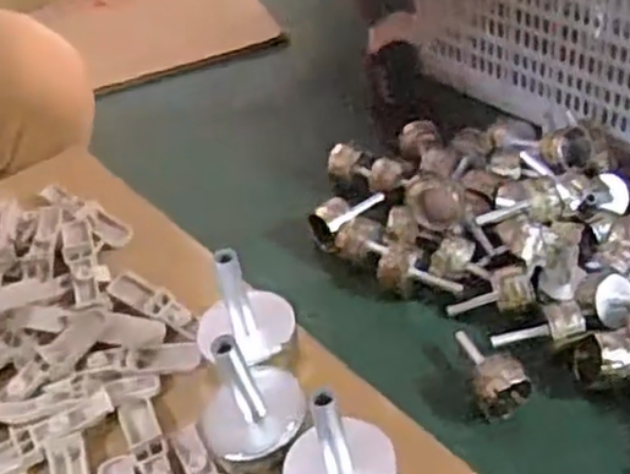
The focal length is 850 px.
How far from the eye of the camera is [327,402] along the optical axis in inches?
17.15

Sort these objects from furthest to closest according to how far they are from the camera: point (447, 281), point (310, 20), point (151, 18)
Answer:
1. point (310, 20)
2. point (151, 18)
3. point (447, 281)

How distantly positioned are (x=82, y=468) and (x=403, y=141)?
0.822m

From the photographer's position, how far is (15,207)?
0.715m

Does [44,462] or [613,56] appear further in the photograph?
[613,56]

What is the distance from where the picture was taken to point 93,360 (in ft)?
1.966

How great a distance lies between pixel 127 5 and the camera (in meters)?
1.700

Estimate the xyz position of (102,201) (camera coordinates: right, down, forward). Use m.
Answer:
(-0.172, -0.030, 0.730)

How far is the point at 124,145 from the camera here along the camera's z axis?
1468 millimetres

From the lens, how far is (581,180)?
1.071m

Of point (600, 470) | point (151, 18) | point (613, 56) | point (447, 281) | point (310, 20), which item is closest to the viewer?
point (600, 470)

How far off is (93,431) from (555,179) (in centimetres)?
69.8

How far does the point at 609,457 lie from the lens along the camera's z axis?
0.890 metres

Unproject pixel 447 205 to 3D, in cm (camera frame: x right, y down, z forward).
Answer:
(17.2, -4.1, 109.3)

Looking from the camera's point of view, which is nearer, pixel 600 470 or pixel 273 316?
pixel 273 316

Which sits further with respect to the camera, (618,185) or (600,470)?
(618,185)

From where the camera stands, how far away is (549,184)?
1.069 metres

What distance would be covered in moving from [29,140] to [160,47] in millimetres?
789

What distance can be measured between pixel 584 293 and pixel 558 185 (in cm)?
15.1

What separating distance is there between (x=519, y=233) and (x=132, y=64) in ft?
2.532

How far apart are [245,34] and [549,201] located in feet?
2.295

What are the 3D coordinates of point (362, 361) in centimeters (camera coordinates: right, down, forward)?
(5.7, 14.5, 100.2)

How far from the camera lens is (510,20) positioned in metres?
1.293
